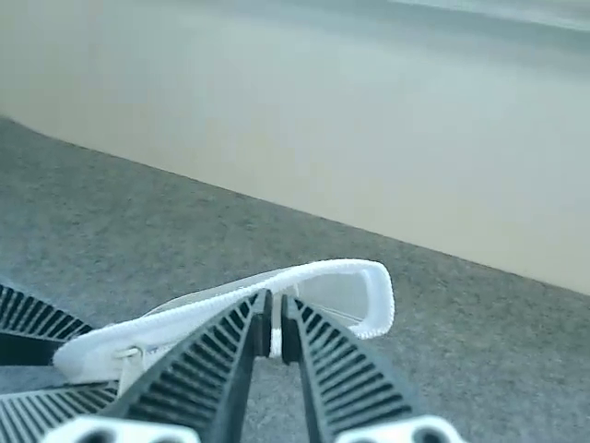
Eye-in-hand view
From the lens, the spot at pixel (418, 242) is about 50 cm away.
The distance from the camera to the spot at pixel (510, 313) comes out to 41 cm.
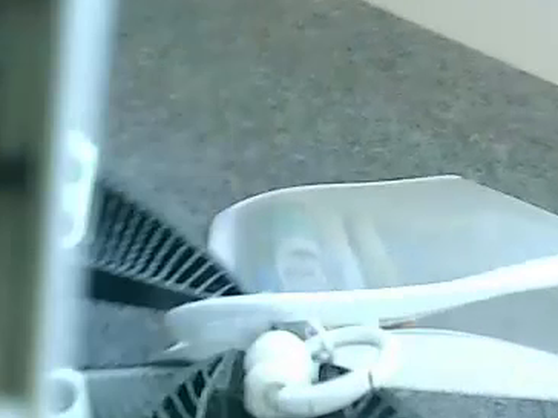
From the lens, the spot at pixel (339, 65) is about 47 cm away.
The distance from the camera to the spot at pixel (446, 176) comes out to 38 cm.
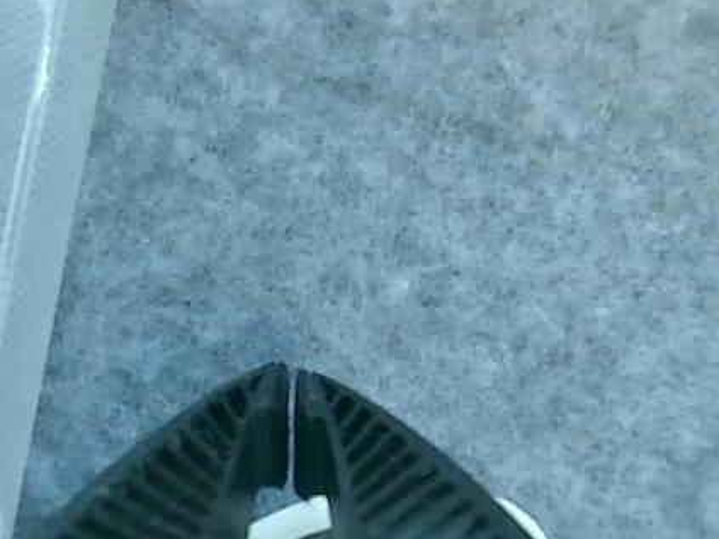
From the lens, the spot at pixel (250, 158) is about 15 cm away.
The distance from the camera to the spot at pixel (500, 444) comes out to 14 cm.
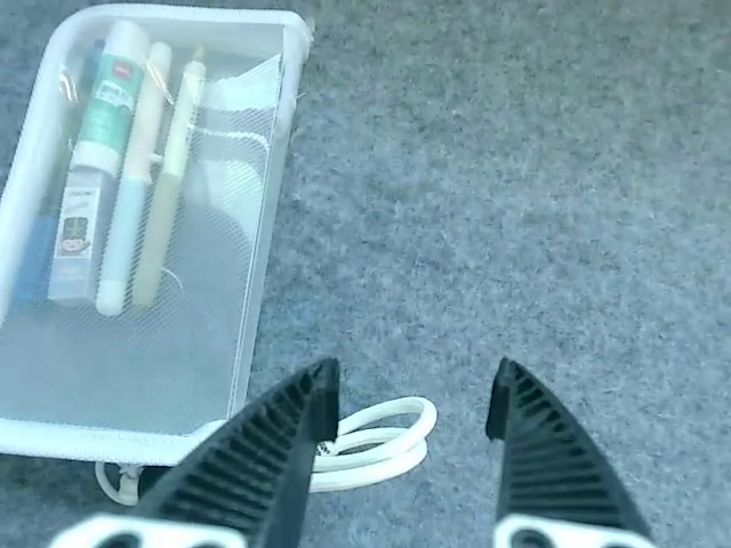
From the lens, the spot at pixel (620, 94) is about 28 cm away.
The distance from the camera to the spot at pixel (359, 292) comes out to 24 cm.
